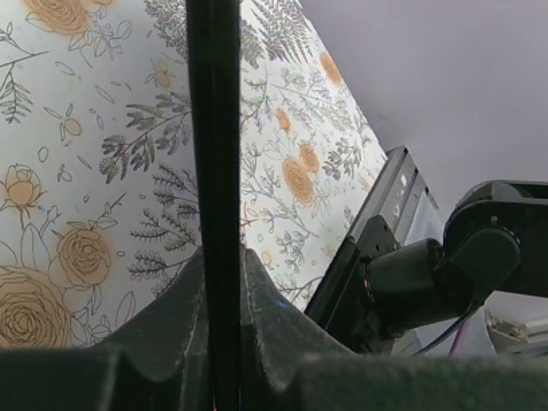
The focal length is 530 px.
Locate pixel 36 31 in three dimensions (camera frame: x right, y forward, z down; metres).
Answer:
(-0.117, 0.248, -0.086)

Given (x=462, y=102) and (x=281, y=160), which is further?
(x=462, y=102)

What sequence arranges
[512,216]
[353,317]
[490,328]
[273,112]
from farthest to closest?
[490,328]
[273,112]
[353,317]
[512,216]

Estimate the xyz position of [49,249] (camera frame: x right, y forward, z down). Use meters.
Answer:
(-0.093, 0.210, 0.018)

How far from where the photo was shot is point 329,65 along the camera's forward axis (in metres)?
0.584

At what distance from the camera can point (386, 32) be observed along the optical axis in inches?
24.64

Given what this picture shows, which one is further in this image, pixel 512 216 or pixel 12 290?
pixel 512 216

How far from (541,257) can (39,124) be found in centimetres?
30.9

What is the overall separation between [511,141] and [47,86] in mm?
550

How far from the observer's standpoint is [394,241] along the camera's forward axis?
20.52 inches

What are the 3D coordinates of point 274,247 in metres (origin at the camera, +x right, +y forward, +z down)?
(0.000, 0.352, 0.028)

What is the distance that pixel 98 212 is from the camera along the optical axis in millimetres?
238

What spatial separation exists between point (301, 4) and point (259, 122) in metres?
0.303

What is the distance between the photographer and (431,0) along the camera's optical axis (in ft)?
1.955

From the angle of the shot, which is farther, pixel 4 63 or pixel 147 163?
pixel 147 163

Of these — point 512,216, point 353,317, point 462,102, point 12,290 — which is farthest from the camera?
point 462,102

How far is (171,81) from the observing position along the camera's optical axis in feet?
1.069

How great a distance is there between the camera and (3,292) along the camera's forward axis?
0.614 ft

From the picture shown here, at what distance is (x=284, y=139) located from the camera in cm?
42.5

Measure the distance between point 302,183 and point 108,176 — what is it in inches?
7.81

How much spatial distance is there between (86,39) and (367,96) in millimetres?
448

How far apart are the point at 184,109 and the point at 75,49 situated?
0.079 metres

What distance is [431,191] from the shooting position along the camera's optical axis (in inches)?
27.44
